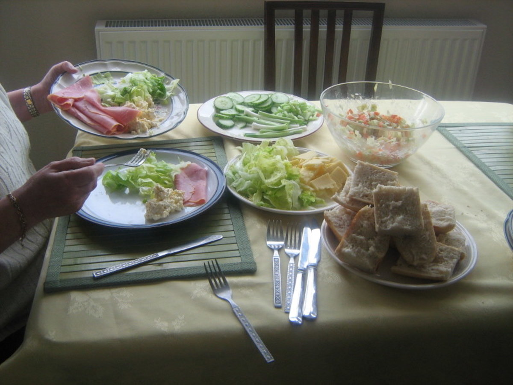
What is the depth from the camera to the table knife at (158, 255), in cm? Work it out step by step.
Edges: (92, 277), (222, 235)
Physical size parallel to the image plane ≈ 28.7 cm
Apparent size = √((222 - 92)² + (277 - 235)²) = 137 px
Focal length ≈ 490 px
Distance from the camera = focal length · physical size / apparent size = 490 · 28.7 / 137 = 102.6 cm
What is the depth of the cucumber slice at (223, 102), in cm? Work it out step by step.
Edges: (213, 103), (233, 103)
Physical size parallel to the image plane ≈ 7.2 cm
Apparent size = 233 - 213 = 20 px
Distance from the camera = focal length · physical size / apparent size = 490 · 7.2 / 20 = 176.4 cm
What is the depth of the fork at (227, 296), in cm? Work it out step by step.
Edges: (208, 261), (267, 363)
Physical size parallel to the image plane ≈ 22.7 cm
Apparent size = √((267 - 208)² + (363 - 261)²) = 118 px
Distance from the camera = focal length · physical size / apparent size = 490 · 22.7 / 118 = 94.3 cm
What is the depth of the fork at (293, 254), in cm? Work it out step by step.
Edges: (293, 223), (288, 312)
Physical size parallel to the image plane ≈ 19.4 cm
Apparent size = √((293 - 288)² + (312 - 223)²) = 89 px
Distance from the camera = focal length · physical size / apparent size = 490 · 19.4 / 89 = 106.8 cm
